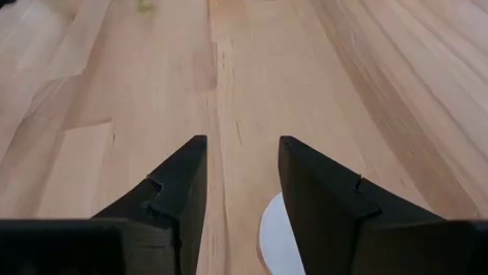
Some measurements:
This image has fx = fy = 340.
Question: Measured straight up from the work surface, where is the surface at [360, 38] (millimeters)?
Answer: 0mm.

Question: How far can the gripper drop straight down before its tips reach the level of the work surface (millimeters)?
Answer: 106mm.

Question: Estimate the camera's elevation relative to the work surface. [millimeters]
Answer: 193mm.

